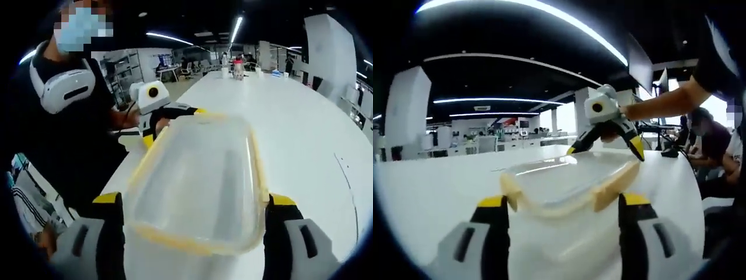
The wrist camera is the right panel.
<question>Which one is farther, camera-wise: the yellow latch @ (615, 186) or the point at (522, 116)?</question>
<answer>the point at (522, 116)</answer>
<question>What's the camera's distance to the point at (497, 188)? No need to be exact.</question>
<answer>roughly 259 mm</answer>
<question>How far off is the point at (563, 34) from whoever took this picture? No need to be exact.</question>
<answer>roughly 1774 mm</answer>
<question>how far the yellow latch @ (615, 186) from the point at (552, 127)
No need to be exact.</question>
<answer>roughly 5444 mm</answer>
